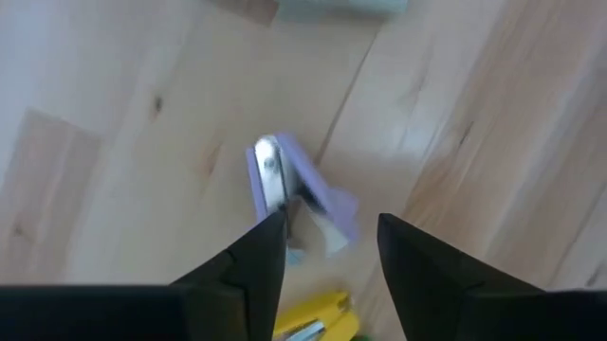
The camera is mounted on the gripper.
- Horizontal and vertical move so the jaws point at the lilac plastic-and-metal staple remover? Reply in plain English.
- The alignment correction needed for the lilac plastic-and-metal staple remover in the gripper frame is 1.9 cm to the left and 0.8 cm up.
- How far sideways must you move the gripper to be aligned with the yellow stapler? Reply in plain English.
- The arm's lateral step to align the jaws with the yellow stapler is 0.3 cm to the left.
- After a 1 cm push forward along its pointing axis, is the end effector still shy of the lilac plastic-and-metal staple remover? Write 1 for yes and 0 for no.
- 1
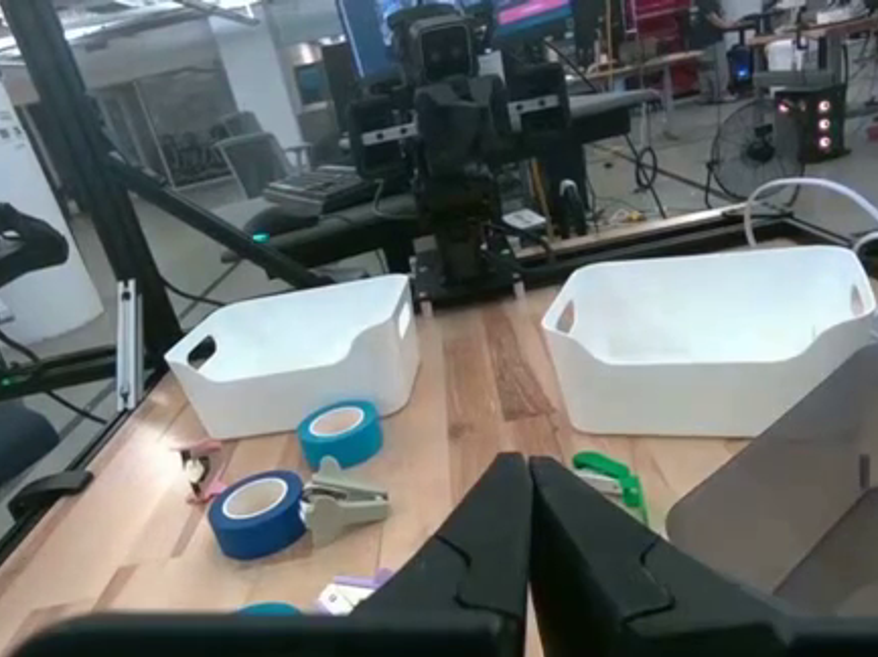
- Horizontal and vertical move so the jaws point at the blue tape roll near x=254, y=516? Reply in plain English.
- The alignment correction needed for the blue tape roll near x=254, y=516 in the gripper frame is 14.1 cm to the left and 17.1 cm down.
- After a 58 cm push forward along its pointing axis, is the end effector still shy of the blue tape roll near x=254, y=516? Write 1 for yes and 0 for no.
- 0
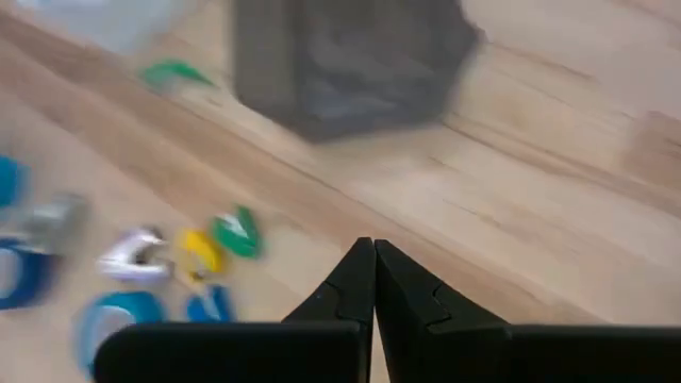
- Horizontal and vertical move so the jaws point at the grey bin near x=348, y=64? Reply in plain English.
- The alignment correction needed for the grey bin in the gripper frame is 0.6 cm to the left and 5.5 cm up.
- After a 14 cm push forward along its pointing axis, is the end effector still shy of the grey bin? Write 1 for yes and 0 for no.
- 1
